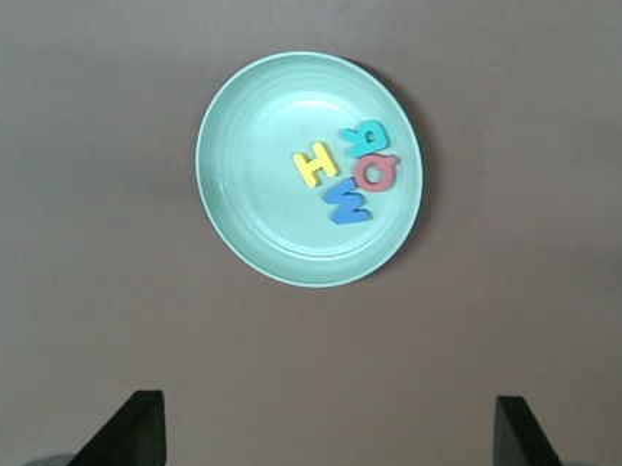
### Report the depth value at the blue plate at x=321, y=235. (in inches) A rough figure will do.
20 in.

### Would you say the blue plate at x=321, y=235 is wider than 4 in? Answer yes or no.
Yes.

